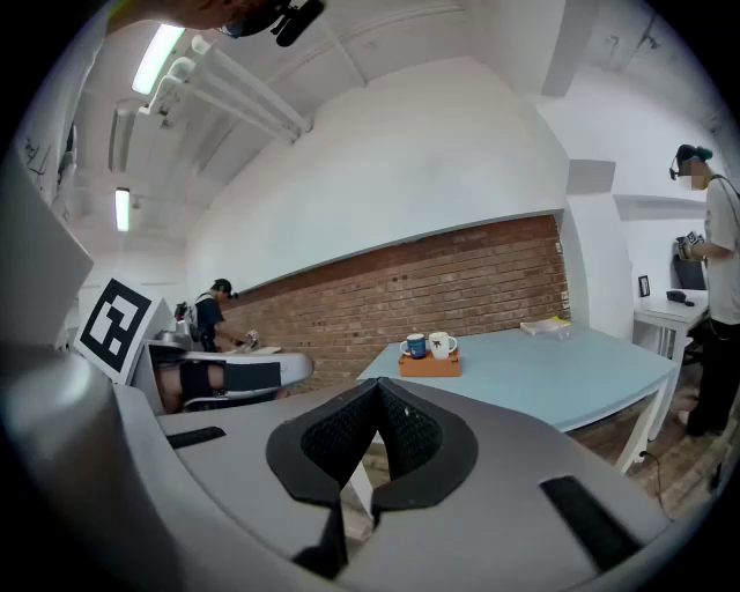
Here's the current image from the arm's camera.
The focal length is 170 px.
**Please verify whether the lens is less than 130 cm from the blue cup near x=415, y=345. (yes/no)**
yes

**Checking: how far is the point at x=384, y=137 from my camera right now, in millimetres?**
991 mm

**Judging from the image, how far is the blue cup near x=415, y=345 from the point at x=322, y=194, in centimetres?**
124.5 cm

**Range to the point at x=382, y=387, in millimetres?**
99 mm

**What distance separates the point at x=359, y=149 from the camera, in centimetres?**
106.6 cm

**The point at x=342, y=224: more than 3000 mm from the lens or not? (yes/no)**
no

